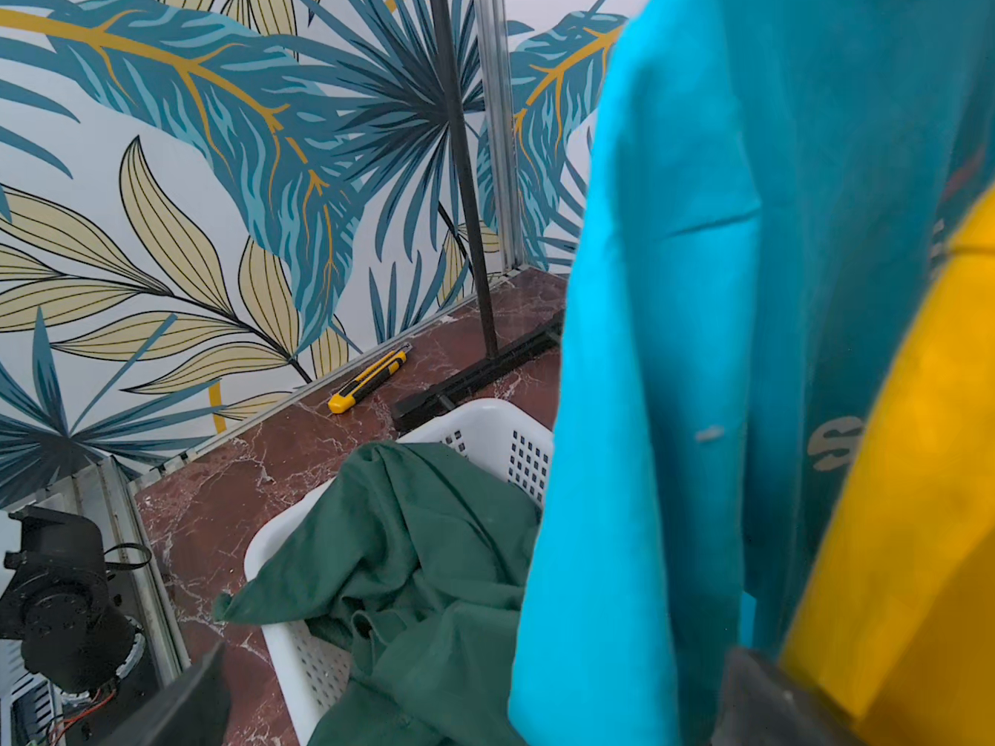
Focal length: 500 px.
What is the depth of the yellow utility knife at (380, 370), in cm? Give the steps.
True span ~ 15.3 cm
Opposite edges: (331, 411), (410, 346)
Span in the image = sqrt((410 - 331)**2 + (411 - 346)**2) = 102 px
Distance = focal length * true span / span in the image = 500 * 15.3 / 102 = 75.0 cm
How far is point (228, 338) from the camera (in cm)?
72.3
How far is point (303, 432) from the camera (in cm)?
67.1
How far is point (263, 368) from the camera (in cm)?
77.4
